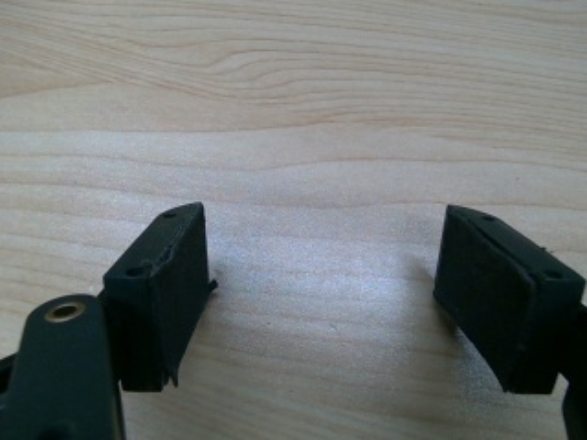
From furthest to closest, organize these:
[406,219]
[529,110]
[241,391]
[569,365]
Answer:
[529,110] → [406,219] → [241,391] → [569,365]

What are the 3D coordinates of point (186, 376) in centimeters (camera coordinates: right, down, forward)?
(-2.6, 3.7, 9.5)

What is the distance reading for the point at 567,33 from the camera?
15.8 centimetres

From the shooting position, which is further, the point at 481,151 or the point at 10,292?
the point at 481,151

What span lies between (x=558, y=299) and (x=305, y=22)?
0.137 metres

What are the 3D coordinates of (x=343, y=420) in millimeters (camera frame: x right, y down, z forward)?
(12, 46, 91)

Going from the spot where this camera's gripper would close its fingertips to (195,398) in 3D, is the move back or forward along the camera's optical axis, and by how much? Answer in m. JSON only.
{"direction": "back", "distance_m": 0.020}

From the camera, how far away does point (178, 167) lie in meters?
0.124

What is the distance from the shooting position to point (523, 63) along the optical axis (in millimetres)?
149

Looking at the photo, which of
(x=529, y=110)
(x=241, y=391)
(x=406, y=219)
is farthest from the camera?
(x=529, y=110)

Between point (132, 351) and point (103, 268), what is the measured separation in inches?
2.05

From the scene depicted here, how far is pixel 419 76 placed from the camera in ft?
0.477

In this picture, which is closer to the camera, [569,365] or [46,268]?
[569,365]

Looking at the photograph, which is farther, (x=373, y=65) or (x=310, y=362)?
(x=373, y=65)

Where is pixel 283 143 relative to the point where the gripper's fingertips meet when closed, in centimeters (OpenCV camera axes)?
(-1.1, -3.1, 1.7)

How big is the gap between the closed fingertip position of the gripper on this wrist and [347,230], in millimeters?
8

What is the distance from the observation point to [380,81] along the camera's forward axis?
0.472 ft

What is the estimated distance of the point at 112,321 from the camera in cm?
6.1

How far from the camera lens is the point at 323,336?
3.93 inches

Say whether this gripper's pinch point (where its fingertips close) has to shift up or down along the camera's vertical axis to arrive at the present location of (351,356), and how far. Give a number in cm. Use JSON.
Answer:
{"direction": "down", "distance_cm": 2.7}

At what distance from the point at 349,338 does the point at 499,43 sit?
13.1 cm

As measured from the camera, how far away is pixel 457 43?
0.507 feet

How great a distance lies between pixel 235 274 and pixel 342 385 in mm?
39

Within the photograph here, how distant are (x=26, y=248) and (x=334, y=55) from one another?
0.121 metres

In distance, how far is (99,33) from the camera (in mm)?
154

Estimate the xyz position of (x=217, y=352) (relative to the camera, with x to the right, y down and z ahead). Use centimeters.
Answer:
(-1.9, 3.3, 9.8)
